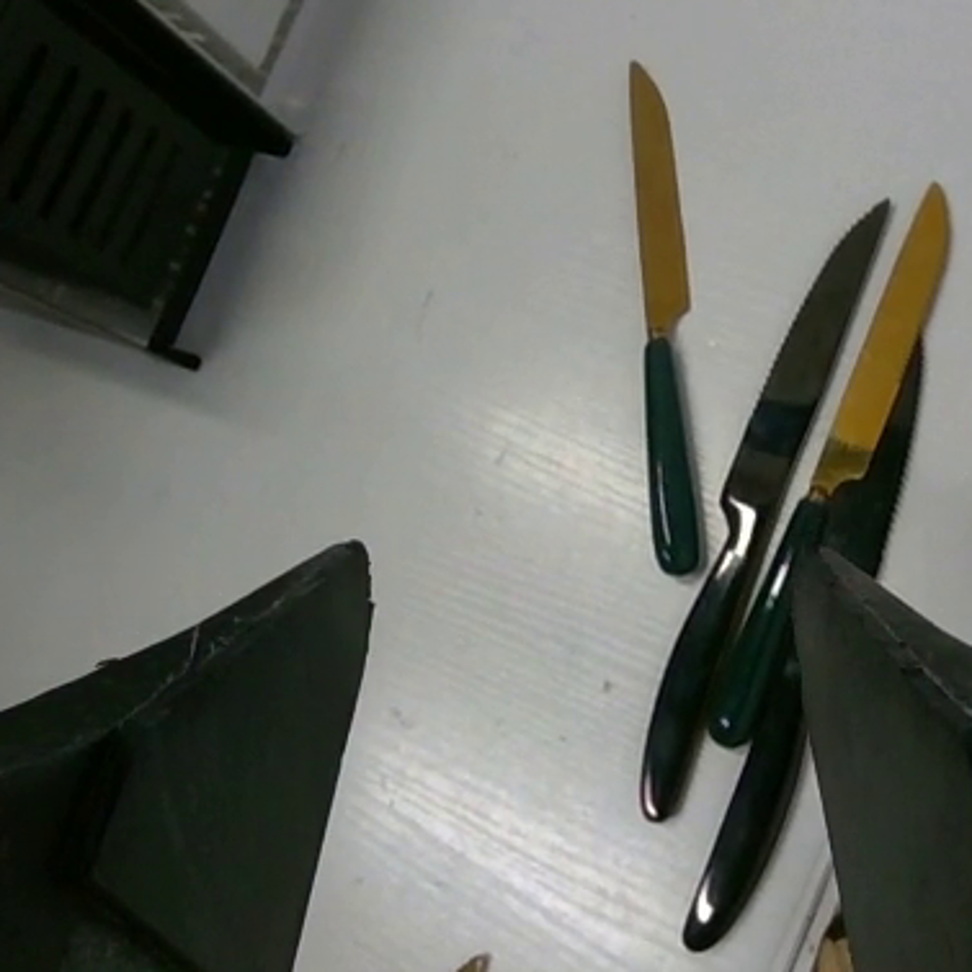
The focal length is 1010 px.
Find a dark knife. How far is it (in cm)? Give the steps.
Position in the image: (795, 385)
Endpoints: (642, 811), (849, 230)
Span in the image = √((849 - 642)² + (811 - 230)²) = 617 px
Actual span ≈ 20.3 cm
Depth = focal length · actual span / span in the image = 1010 · 20.3 / 617 = 33.2 cm
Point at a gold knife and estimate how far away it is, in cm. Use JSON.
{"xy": [676, 527], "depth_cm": 33.0}
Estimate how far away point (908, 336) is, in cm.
32.7
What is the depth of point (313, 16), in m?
0.441
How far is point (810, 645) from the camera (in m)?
0.132
